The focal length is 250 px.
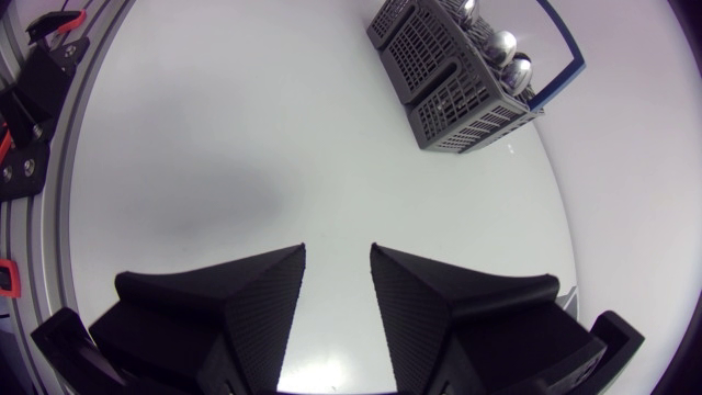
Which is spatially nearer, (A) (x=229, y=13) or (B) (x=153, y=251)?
(B) (x=153, y=251)

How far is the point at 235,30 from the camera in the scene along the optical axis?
0.758ft

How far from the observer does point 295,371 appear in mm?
146

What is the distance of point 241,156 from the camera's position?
0.620 ft

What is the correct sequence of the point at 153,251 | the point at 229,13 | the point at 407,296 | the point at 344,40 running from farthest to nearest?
1. the point at 344,40
2. the point at 229,13
3. the point at 153,251
4. the point at 407,296

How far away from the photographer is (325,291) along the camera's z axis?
0.18 m

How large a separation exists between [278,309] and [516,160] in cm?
47.6

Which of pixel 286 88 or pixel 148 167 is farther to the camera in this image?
pixel 286 88

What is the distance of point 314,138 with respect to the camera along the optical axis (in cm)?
22.2

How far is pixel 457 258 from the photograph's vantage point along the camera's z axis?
9.56 inches

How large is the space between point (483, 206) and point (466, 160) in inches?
2.60

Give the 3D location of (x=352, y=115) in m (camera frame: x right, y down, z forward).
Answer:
(0.012, -0.071, 0.249)

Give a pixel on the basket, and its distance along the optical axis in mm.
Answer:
(461, 66), 200 mm

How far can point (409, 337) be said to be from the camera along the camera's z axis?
2.67 inches

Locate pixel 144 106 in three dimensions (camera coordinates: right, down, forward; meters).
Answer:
(-0.175, -0.069, 0.163)

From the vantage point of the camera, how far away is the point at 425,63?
0.793 ft

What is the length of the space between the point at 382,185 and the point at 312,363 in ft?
0.55

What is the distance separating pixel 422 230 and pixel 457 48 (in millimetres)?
185
